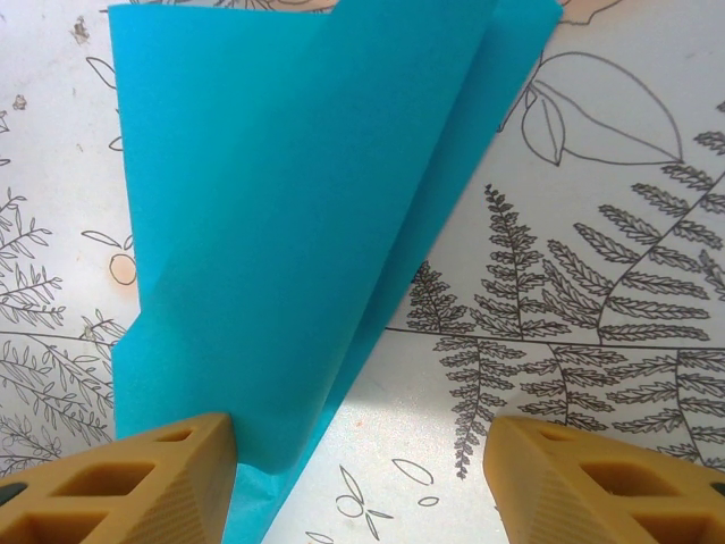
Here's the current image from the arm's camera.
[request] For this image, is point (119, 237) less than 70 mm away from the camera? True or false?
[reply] False
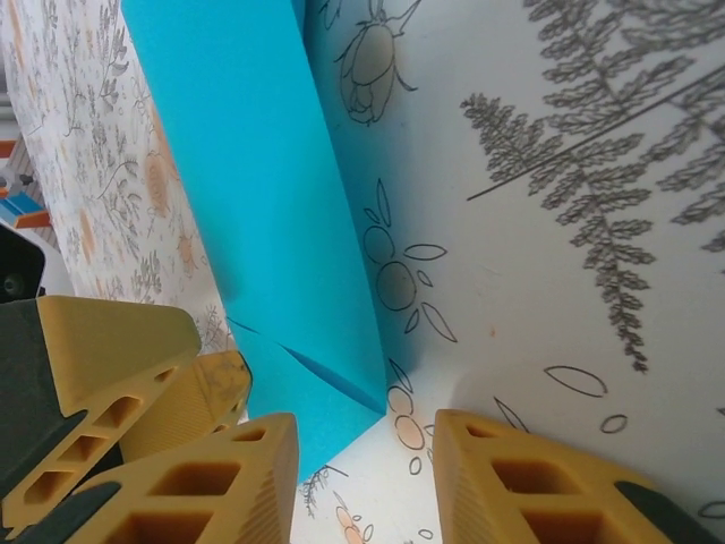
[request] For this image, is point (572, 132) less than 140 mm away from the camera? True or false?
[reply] True
